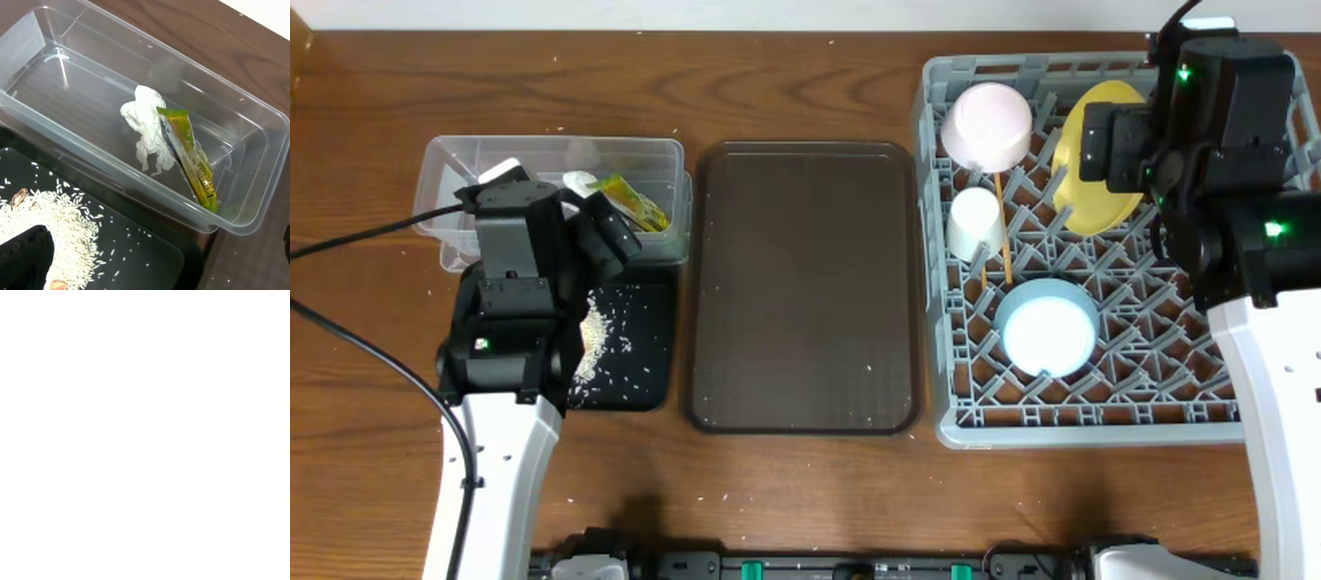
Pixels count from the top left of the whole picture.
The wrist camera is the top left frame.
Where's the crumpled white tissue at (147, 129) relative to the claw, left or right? left
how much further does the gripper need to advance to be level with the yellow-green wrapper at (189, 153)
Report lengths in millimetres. 196
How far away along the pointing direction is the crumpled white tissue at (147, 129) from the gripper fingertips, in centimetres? 21.2
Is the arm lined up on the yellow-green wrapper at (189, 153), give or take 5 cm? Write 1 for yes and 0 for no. 0
